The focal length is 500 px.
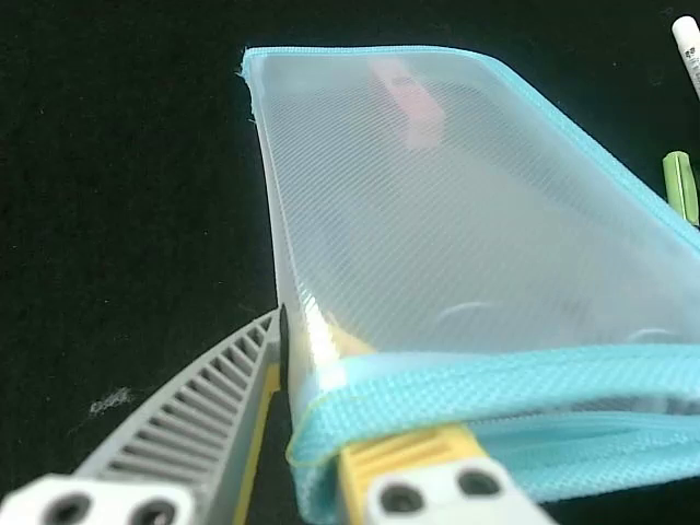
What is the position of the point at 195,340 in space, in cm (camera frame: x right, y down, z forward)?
(-6.4, 3.8, 22.4)

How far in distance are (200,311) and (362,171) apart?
0.10 meters

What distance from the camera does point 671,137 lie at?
0.27m

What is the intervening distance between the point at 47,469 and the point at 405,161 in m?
0.20

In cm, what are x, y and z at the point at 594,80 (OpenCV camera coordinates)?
(14.2, -9.7, 27.6)

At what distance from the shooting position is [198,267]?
0.23 meters

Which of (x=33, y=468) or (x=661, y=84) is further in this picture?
(x=661, y=84)

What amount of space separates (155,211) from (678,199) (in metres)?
0.26

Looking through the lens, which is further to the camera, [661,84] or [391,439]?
[661,84]

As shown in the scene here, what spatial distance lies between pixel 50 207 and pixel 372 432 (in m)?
0.22

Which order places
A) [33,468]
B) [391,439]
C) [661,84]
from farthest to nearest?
[661,84] > [33,468] > [391,439]

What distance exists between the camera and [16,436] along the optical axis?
0.677 ft

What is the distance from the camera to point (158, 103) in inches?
9.89

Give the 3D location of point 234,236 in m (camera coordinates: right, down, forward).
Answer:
(-0.049, -0.009, 0.238)

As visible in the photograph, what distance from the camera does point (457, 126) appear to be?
0.791ft

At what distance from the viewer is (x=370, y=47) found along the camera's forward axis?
280 mm

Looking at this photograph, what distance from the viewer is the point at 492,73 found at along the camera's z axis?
0.28 m

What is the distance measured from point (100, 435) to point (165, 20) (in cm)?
20.9

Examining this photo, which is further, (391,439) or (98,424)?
(98,424)

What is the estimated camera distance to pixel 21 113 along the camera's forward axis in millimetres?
252

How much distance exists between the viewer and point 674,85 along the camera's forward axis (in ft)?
0.91

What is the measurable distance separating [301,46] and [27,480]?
0.24 metres

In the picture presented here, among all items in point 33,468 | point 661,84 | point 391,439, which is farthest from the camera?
point 661,84
